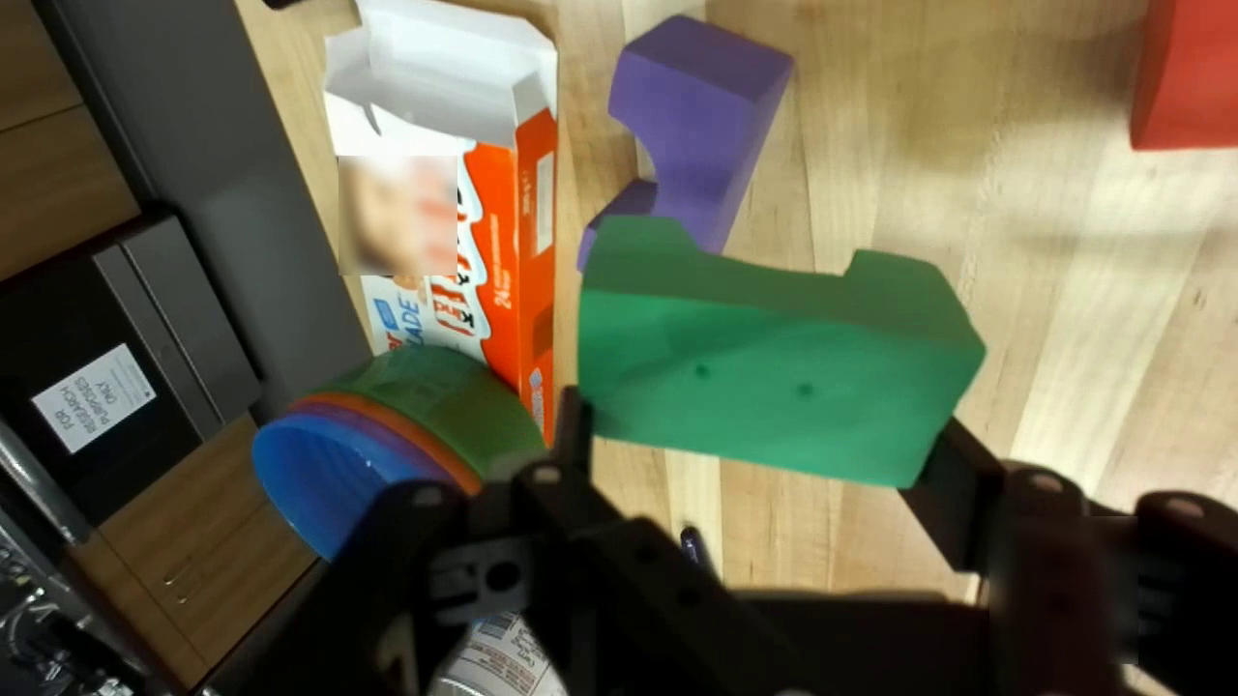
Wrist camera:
Prompt: Plotting raw top-origin pixel (x, y) centers on a standard y-up chart, which point sits nearer the chart's top, the green notched block @ (767, 365) or the purple block @ (698, 88)?
A) the purple block
B) the green notched block
Response: B

Prompt: If a horizontal line swept down the image from its top edge, which would it touch first, the green notched block @ (767, 365) or the purple block @ (698, 88)?
A) the green notched block
B) the purple block
Response: B

